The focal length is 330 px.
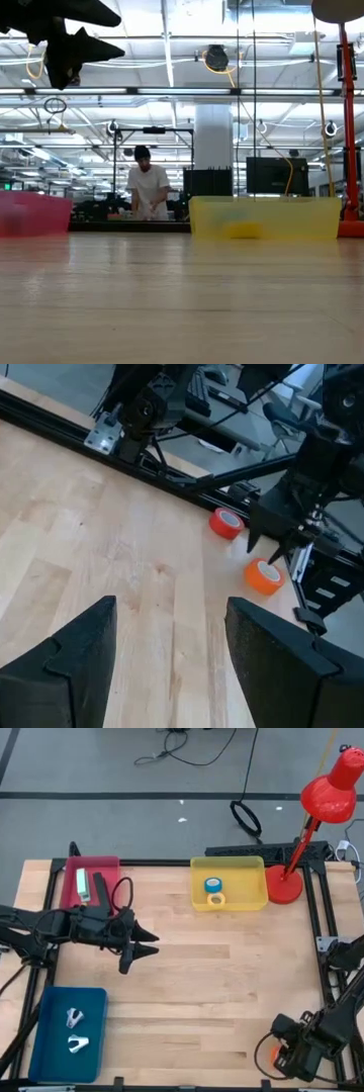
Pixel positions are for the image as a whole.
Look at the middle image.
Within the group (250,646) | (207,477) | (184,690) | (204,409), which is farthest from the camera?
(204,409)

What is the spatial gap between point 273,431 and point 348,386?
3.587m

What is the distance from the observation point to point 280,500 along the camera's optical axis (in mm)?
467

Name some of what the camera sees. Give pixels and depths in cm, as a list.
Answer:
- red roll (227, 524): 61.2 cm

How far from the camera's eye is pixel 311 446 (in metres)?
0.457

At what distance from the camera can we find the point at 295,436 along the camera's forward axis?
362.0cm

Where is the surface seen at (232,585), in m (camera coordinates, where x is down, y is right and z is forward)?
(0.062, 0.077, 0.531)

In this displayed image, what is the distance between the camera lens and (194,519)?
2.034ft

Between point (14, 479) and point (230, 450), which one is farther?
point (230, 450)

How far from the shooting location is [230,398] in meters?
1.108

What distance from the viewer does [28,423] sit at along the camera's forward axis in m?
0.560

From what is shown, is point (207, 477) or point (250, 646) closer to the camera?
point (250, 646)

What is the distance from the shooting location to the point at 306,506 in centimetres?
47.5

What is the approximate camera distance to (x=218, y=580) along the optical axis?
20.55 inches

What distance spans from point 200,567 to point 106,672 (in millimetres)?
441

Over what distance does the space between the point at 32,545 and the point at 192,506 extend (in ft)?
1.121

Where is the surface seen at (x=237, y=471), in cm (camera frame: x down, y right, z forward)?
(-13.7, 9.9, 62.3)

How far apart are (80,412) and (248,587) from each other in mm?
517
